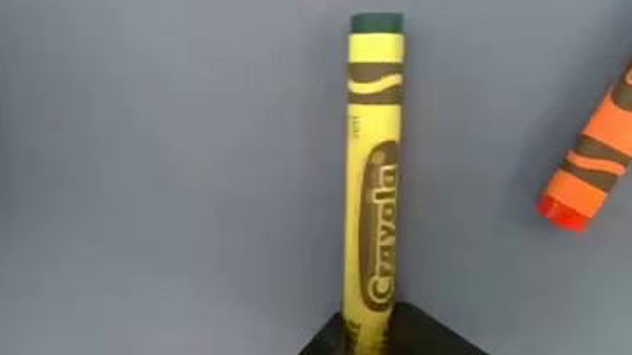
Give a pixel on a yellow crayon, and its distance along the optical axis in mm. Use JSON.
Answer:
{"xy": [369, 209], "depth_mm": 91}

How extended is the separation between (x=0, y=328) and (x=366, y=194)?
8.1cm

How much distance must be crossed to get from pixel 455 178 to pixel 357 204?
0.71 inches

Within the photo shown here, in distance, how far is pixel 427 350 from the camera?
3.20 inches

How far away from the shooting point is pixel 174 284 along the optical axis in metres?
0.106

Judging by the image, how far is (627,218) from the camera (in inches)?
3.74

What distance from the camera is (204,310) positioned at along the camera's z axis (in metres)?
0.106

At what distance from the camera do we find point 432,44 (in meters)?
0.092

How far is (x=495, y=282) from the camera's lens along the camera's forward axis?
0.327 ft

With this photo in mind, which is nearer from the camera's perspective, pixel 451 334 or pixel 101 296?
pixel 451 334

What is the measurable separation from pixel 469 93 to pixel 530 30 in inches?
0.51

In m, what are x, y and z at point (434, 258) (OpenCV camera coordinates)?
(0.021, 0.014, 0.100)

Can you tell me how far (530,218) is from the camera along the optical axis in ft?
0.317

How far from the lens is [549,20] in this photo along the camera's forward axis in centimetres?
9.0

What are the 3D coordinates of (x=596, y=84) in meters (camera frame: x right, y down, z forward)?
(0.044, -0.014, 0.091)

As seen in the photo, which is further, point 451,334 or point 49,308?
point 49,308
